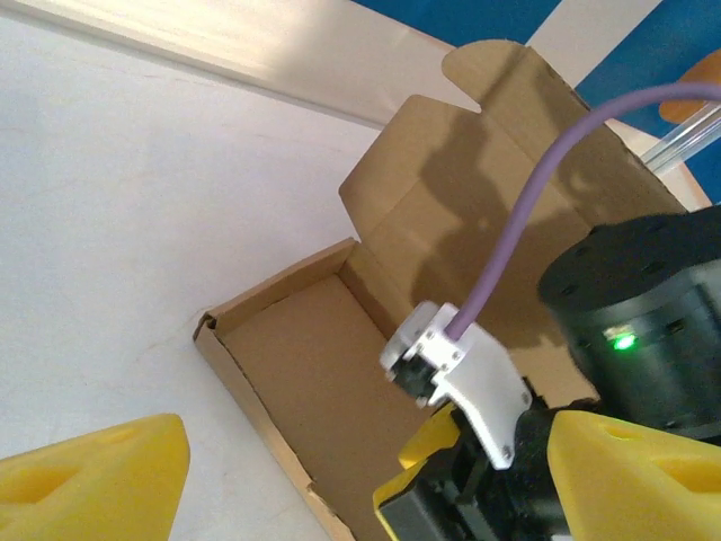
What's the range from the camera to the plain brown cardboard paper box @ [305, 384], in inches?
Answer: The camera is 14.6 inches from the plain brown cardboard paper box @ [305, 384].
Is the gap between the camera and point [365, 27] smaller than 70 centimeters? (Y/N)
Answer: Y
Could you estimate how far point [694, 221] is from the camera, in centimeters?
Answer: Maybe 14.7 centimeters.
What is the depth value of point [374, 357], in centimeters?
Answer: The camera is 41.8 centimeters from point [374, 357].
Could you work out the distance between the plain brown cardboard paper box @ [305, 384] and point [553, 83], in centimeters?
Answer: ~28.8 centimeters
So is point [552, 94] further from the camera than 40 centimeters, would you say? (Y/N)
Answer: N
